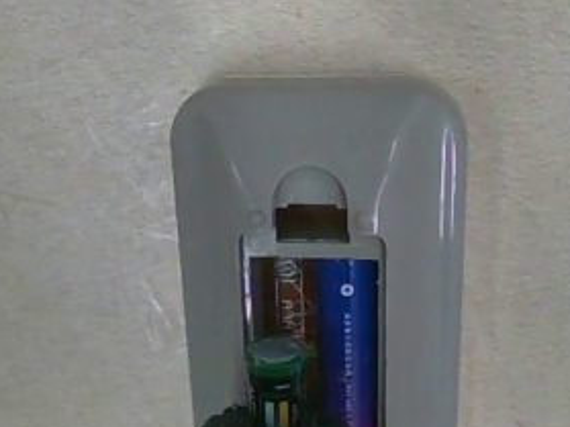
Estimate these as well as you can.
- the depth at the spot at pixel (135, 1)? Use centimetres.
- About 15.8 cm.
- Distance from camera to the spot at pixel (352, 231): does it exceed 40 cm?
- No.
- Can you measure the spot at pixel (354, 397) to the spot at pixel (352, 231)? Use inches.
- About 1.2 in.
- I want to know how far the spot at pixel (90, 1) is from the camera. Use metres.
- About 0.160 m.
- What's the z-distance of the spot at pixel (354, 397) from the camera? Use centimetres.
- About 15.3 cm.
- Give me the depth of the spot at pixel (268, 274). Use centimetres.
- About 14.9 cm.
